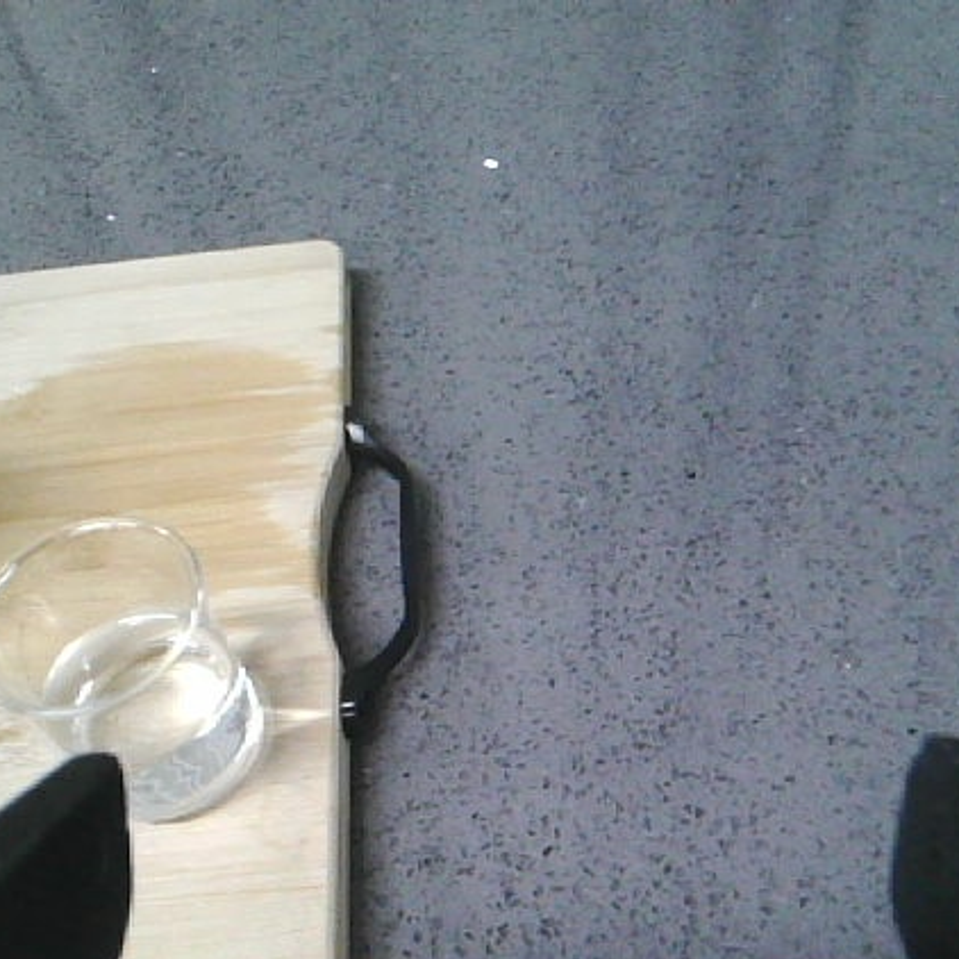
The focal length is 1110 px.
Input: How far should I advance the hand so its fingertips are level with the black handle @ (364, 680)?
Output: 161mm
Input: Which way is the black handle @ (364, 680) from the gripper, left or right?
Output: Left
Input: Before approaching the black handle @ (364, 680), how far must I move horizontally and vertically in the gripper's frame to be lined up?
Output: 41mm to the left, 71mm down
